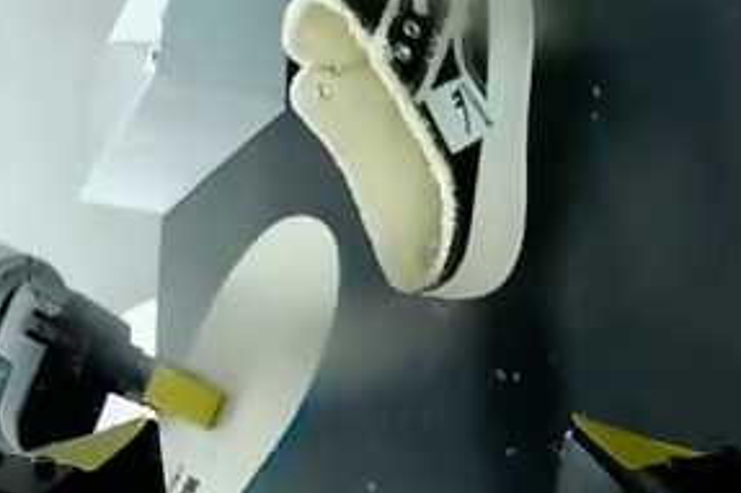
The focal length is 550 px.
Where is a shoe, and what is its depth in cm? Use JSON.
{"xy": [416, 58], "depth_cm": 26.3}
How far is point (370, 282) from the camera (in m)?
0.392
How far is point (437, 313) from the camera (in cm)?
33.4
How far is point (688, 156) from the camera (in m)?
0.220
